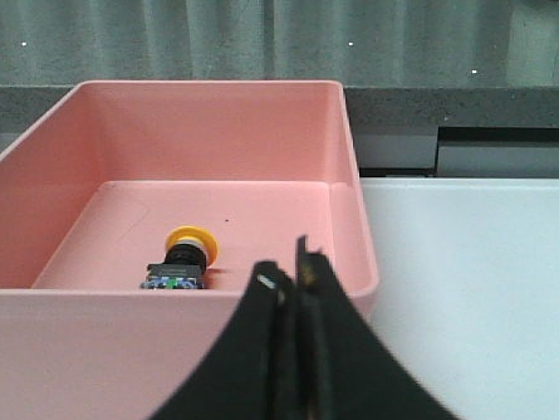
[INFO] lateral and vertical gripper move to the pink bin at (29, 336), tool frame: 12.1 cm to the left and 11.8 cm down
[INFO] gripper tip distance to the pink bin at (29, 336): 22.0 cm
